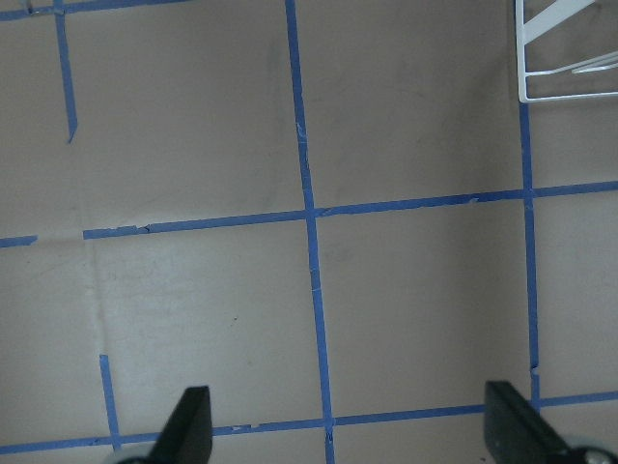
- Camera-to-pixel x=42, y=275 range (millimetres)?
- about 496 mm
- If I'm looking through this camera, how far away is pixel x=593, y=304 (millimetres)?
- about 498 mm
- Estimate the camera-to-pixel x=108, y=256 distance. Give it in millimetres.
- about 494 mm
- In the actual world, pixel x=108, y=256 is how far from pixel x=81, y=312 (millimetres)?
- about 72 mm
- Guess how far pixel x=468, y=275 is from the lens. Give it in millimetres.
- about 495 mm
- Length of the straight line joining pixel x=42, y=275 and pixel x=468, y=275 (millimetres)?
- about 471 mm
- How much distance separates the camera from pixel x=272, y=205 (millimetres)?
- about 488 mm
